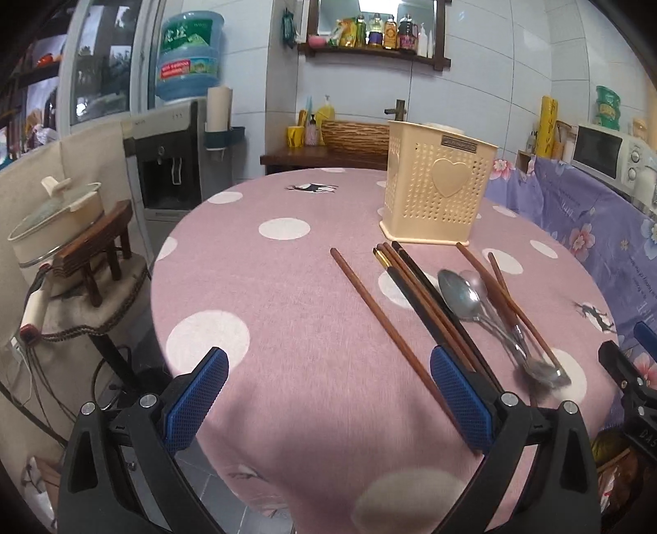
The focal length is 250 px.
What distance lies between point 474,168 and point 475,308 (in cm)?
18.3

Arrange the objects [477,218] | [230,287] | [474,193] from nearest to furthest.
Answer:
1. [230,287]
2. [474,193]
3. [477,218]

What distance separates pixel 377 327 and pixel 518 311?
6.11 inches

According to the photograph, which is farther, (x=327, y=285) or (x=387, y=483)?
(x=327, y=285)

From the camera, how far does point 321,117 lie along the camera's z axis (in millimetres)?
1083

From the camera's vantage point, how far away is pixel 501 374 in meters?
0.156

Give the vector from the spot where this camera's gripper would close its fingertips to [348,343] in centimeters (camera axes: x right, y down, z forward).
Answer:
(1.5, 1.6, 5.3)

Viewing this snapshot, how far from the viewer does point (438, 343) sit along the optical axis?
0.605 feet

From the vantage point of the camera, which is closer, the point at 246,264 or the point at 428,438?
the point at 428,438

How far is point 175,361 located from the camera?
0.153 metres

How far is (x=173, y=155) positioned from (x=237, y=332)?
847 millimetres

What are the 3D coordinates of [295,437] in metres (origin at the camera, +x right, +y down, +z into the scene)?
(-0.019, 0.092, 0.122)

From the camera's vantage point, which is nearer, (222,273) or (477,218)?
(222,273)

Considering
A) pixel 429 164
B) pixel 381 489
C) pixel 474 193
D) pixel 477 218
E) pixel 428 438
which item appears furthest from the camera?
pixel 477 218

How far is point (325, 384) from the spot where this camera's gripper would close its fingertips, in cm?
4.3

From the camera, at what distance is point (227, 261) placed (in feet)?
0.863

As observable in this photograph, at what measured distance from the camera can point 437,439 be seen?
0.119 meters

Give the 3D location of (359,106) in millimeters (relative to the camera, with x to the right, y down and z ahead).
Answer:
(155, -873, 1086)

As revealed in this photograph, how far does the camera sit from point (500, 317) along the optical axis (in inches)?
8.18

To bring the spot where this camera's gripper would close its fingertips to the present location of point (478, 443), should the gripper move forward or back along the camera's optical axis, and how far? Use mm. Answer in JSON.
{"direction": "back", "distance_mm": 74}

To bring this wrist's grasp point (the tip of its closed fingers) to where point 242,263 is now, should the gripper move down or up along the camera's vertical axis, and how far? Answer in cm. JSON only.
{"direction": "up", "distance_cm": 4.7}

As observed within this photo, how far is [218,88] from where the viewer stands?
60.3 centimetres

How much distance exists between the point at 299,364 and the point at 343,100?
1.334 metres

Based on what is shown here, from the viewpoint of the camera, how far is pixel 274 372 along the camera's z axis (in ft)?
0.520

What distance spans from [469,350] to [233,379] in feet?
0.585

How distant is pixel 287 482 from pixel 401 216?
29.9 cm

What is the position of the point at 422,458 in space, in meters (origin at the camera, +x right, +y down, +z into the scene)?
(0.054, 0.106, 0.110)
